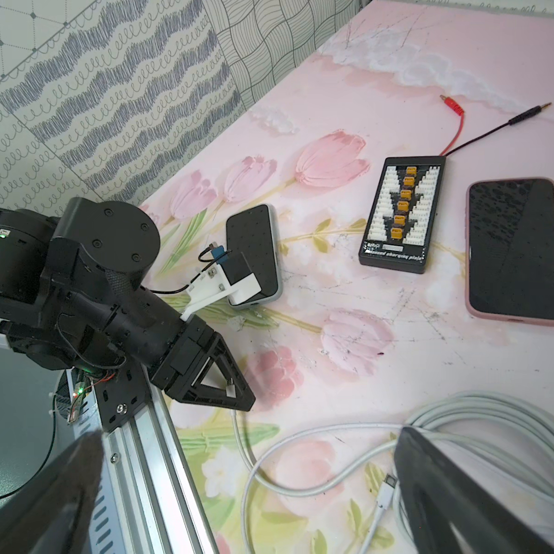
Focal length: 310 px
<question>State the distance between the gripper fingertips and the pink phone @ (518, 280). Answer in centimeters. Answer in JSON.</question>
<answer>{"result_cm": 32.1}</answer>
